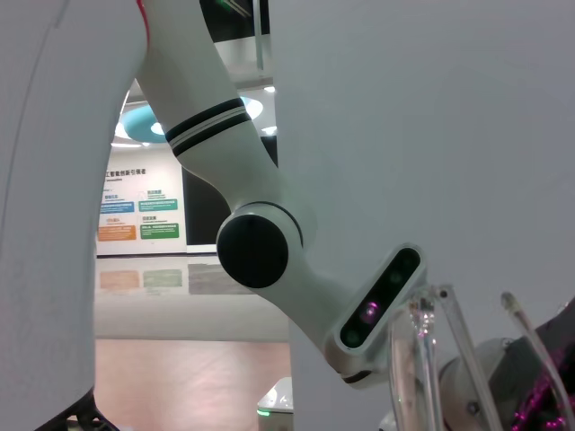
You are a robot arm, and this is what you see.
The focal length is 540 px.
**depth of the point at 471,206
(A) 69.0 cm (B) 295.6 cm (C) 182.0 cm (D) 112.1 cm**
(A)

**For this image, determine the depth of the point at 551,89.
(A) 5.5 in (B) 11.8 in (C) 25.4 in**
(C)

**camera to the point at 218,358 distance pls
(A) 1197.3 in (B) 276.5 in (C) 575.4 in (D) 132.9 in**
(D)

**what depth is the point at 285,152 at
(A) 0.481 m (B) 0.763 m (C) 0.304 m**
(B)

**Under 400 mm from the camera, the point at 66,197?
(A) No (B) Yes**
(B)

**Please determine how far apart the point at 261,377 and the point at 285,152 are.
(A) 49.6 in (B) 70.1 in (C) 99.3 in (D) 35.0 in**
(C)

